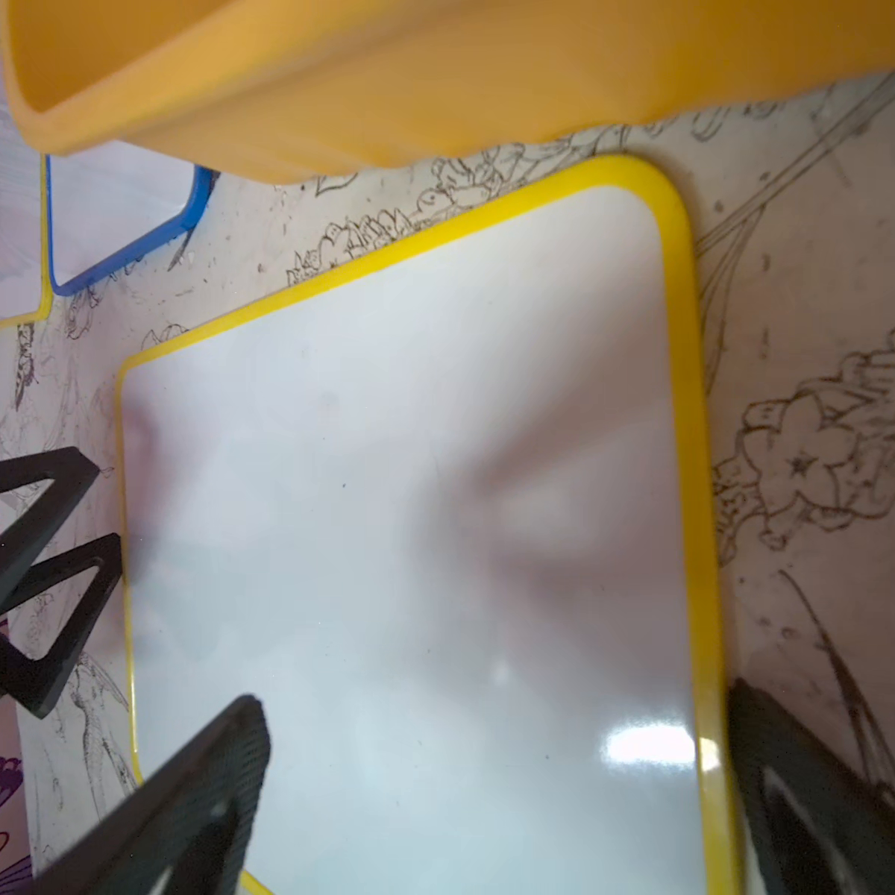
Measured at the fingertips, my distance to the yellow-rimmed whiteboard @ column 416, row 452 is 7.4 centimeters.
